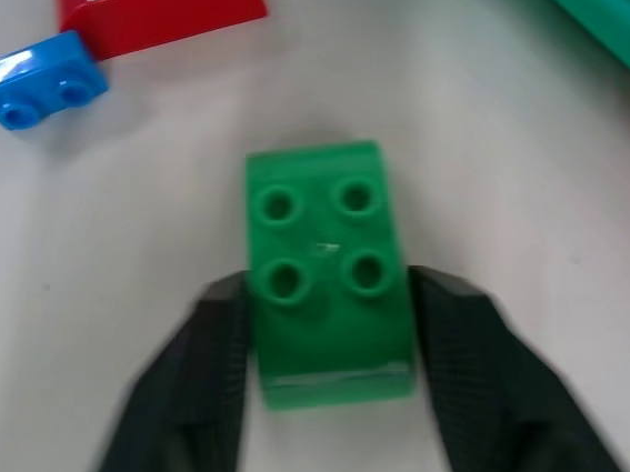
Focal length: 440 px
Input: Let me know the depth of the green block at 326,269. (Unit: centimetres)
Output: That's 8.6 centimetres.
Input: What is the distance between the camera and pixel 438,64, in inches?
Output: Pixel 438,64 sits about 4.9 inches away.
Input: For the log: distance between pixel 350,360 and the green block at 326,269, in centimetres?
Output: Just about 1.8 centimetres.
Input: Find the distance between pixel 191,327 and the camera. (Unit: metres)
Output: About 0.071 metres.
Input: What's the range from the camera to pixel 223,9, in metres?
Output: The camera is 0.127 metres from pixel 223,9.
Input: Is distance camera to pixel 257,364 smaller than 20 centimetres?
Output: Yes
